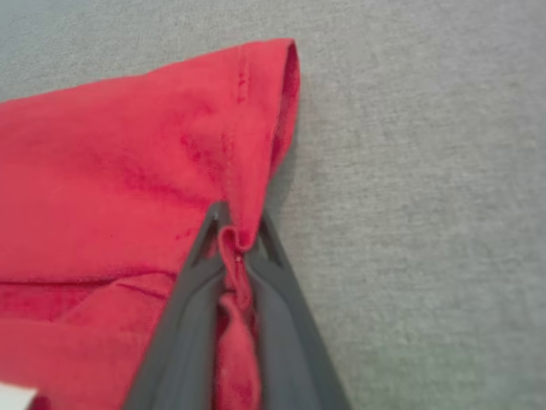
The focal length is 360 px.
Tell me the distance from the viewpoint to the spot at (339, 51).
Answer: About 6.0 inches
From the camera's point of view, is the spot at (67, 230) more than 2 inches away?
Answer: Yes
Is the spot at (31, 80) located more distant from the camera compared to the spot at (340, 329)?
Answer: Yes
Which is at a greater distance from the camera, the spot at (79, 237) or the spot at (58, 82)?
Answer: The spot at (58, 82)
